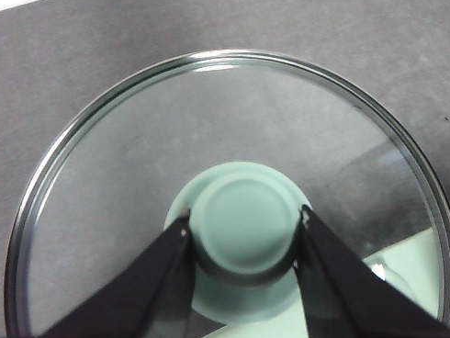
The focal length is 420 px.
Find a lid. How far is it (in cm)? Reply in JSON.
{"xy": [105, 229], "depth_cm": 35.6}
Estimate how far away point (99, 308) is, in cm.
7.4
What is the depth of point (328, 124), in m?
0.392
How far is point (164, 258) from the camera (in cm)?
9.1
